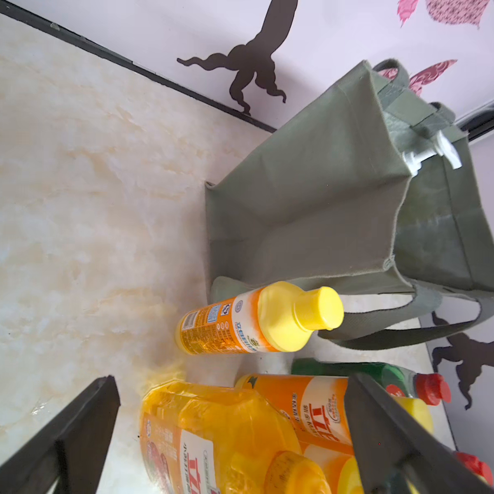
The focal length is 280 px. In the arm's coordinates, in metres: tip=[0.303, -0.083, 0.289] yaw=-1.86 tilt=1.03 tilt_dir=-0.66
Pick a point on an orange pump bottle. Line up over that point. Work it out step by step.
Orange pump bottle: pixel (207, 427)
Where the gripper would land: (101, 386)
Offset right in the picture ≈ 0.053 m
Offset up in the picture ≈ -0.025 m
Picture right, in the arm's axes = (cos(yaw), sin(yaw)) = (cos(-1.86), sin(-1.86)) = (-0.285, -0.958)
Picture up, in the arm's axes = (-sin(yaw), cos(yaw)) = (0.958, -0.285)
Move = offset right · picture right + offset up · picture up = 0.053 · (-0.285, -0.958) + (-0.025) · (0.958, -0.285) = (-0.039, -0.044) m
Target = tip + move = (0.303, -0.083) + (-0.039, -0.044) = (0.264, -0.127) m
Length of the move = √((-0.039)² + (-0.044)²) = 0.059 m
Lined up to begin with (within 0.02 m)? 0.059 ≥ 0.02, so no
